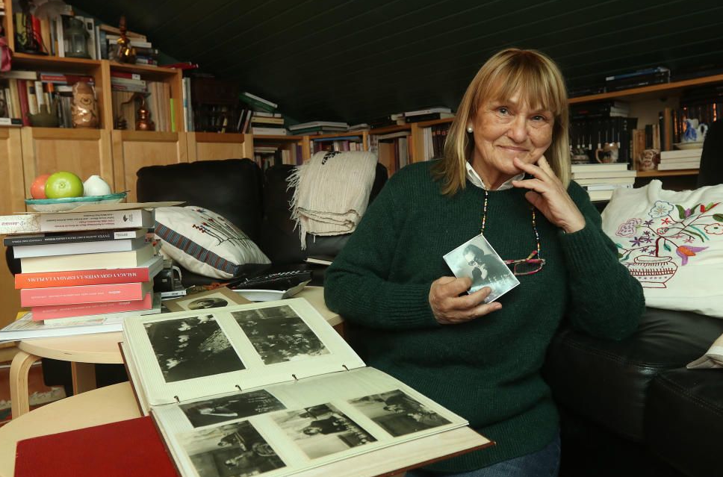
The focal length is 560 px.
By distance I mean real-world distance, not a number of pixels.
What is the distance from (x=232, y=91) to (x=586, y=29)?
2232mm

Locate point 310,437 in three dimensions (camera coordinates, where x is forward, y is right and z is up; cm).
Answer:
(53, -5, -19)

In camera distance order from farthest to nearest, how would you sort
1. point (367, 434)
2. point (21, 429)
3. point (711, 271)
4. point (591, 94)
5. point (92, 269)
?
point (591, 94)
point (711, 271)
point (92, 269)
point (21, 429)
point (367, 434)

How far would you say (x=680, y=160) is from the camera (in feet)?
8.24

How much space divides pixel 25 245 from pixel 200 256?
3.22 ft

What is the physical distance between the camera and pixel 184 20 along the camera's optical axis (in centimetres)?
339

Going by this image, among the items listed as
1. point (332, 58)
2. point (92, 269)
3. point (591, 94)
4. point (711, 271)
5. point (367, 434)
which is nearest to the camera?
point (367, 434)

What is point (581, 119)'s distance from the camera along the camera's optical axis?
110 inches

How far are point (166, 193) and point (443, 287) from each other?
1.71 metres

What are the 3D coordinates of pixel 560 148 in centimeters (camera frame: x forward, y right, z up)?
(114, 40, 18)

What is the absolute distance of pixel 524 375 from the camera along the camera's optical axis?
98 cm

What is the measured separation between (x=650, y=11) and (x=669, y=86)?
0.36 meters

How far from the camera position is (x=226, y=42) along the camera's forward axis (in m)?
3.52

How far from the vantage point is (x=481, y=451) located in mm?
866

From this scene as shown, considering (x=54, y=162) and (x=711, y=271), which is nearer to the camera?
(x=711, y=271)

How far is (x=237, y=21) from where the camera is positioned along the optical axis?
325 centimetres

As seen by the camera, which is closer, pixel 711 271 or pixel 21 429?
pixel 21 429

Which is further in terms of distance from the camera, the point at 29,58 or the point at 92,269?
the point at 29,58

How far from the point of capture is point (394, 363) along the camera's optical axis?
1012 mm

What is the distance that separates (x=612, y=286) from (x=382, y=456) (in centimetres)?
65

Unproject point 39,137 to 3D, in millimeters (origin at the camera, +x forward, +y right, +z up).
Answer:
(2997, -1711, 535)

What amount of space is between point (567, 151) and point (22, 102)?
3054 millimetres

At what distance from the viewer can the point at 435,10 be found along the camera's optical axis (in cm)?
267
